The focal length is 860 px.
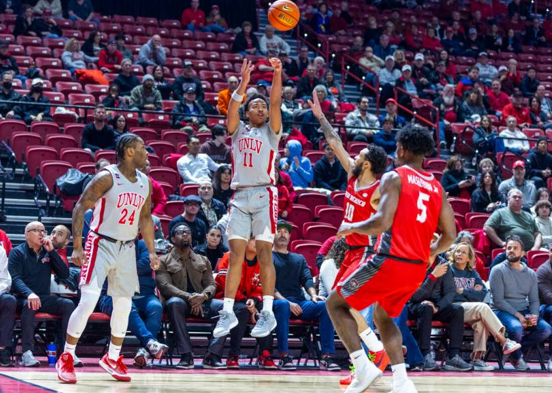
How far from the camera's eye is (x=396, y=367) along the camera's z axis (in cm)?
576

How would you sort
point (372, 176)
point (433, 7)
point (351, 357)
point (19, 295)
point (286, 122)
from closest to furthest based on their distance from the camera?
1. point (351, 357)
2. point (372, 176)
3. point (19, 295)
4. point (286, 122)
5. point (433, 7)

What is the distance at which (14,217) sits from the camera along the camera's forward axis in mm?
11199

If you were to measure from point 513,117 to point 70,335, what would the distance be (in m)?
11.6

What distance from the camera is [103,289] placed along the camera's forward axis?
30.5 ft

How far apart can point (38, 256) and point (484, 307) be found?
5.06 m

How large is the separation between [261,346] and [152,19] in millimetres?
12167

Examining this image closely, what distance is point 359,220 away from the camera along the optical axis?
7.09 metres

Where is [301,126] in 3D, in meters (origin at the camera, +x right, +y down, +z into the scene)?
(0.45, -1.24, 15.08)

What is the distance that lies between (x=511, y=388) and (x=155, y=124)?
8890mm

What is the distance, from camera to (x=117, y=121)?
1305cm

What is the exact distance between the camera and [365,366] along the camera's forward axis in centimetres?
573

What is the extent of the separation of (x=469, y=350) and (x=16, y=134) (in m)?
6.98

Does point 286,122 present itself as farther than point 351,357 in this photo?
Yes

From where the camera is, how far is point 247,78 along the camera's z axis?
7.42m

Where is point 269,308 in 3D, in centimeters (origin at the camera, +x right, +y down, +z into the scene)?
(-6, 103, 784)

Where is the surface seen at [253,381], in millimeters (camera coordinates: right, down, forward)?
(-190, 1576, 7292)

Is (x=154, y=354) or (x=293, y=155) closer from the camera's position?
(x=154, y=354)

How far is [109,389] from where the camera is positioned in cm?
612

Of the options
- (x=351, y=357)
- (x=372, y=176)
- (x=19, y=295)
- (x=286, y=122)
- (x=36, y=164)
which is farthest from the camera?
(x=286, y=122)

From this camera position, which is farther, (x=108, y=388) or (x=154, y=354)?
(x=154, y=354)

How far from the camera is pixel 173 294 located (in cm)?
906

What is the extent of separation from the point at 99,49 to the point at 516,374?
1110 centimetres
